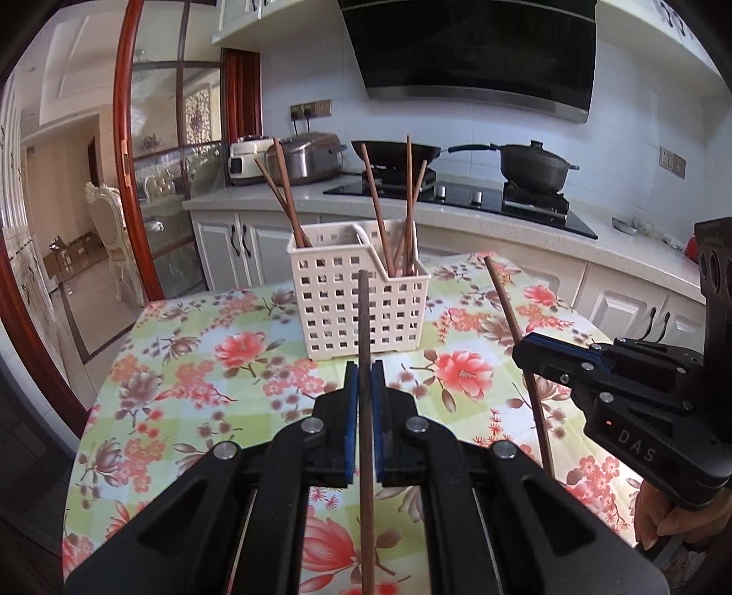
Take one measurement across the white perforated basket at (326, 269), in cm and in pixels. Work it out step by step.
True size ≈ 14.2 cm
Edges: (296, 294), (428, 280)
Size in the image = sqrt((428 - 296)^2 + (294 - 280)^2) = 133 px
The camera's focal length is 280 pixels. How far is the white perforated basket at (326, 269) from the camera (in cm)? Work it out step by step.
Depth = focal length * true size / size in the image = 280 * 14.2 / 133 = 29.9 cm
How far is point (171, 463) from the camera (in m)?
0.20
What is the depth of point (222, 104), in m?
1.17
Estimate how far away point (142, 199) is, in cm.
96.9
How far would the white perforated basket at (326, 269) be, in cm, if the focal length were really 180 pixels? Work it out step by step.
Depth = focal length * true size / size in the image = 180 * 14.2 / 133 = 19.2 cm
